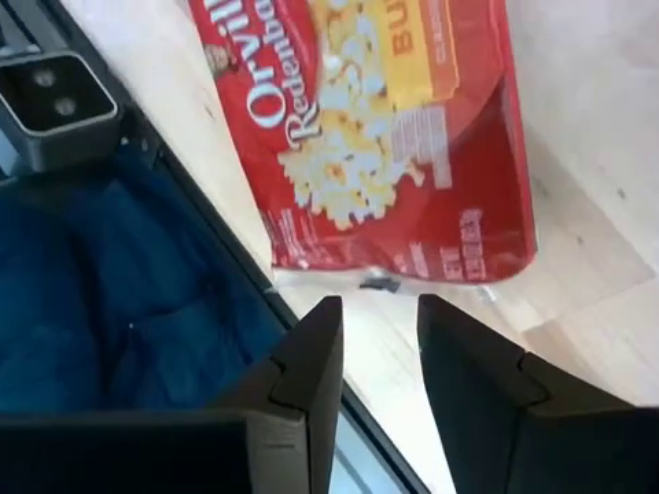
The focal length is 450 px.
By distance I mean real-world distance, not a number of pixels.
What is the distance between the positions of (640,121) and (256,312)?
183mm

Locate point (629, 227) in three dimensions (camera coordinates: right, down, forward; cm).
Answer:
(7.2, -0.5, 10.4)

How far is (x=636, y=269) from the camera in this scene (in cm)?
10.7

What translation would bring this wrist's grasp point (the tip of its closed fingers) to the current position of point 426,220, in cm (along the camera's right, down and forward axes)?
(1.0, -2.5, 0.7)

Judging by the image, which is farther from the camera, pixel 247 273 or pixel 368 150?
pixel 247 273

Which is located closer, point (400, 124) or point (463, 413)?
point (463, 413)

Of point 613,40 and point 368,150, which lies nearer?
point 613,40

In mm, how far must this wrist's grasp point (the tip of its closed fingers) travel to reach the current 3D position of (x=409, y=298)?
54

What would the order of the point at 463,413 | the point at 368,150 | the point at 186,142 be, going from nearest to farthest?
the point at 463,413, the point at 368,150, the point at 186,142

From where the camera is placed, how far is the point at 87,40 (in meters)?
0.234

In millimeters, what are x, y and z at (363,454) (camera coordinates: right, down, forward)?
(17, 103, 222)

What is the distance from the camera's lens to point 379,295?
0.560 ft

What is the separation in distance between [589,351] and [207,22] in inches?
6.04

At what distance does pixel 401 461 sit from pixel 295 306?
0.088 metres

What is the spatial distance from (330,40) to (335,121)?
21 millimetres

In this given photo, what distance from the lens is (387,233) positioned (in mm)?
124

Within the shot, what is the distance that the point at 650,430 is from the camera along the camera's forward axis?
35 mm

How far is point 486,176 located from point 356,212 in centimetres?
3.9

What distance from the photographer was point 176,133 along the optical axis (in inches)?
8.55

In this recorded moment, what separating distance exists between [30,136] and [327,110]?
14.8 cm

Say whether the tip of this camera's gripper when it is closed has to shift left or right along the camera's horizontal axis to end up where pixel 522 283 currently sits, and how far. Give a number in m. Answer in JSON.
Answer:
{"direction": "right", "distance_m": 0.041}

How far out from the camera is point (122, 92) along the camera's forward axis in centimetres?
22.8

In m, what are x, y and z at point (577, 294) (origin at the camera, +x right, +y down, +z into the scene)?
(0.068, 0.013, 0.119)

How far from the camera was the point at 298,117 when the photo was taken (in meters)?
0.134

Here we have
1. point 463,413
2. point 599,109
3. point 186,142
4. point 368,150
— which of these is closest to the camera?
point 463,413

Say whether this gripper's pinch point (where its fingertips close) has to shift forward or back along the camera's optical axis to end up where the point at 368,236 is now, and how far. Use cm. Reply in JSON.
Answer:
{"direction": "forward", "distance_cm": 2.0}

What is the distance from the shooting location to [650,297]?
10.7cm
